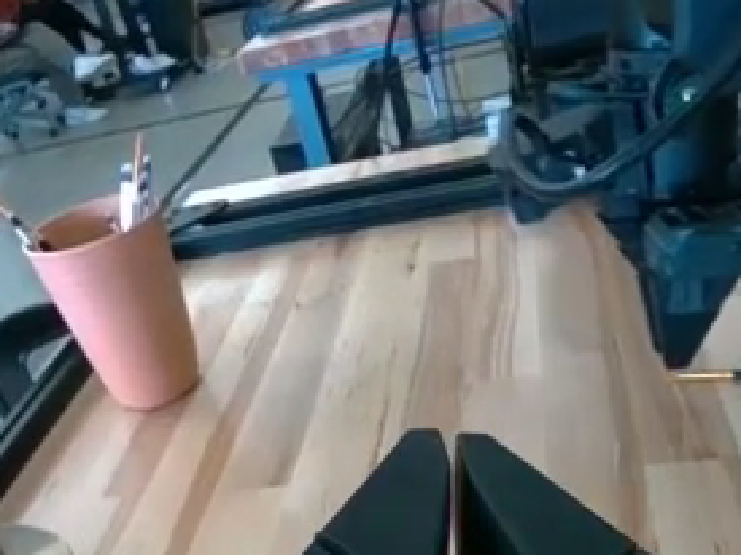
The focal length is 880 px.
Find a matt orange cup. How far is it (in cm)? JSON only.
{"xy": [106, 273], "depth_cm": 50.7}
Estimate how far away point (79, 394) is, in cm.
61.1
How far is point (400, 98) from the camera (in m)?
2.75
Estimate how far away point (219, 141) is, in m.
4.16
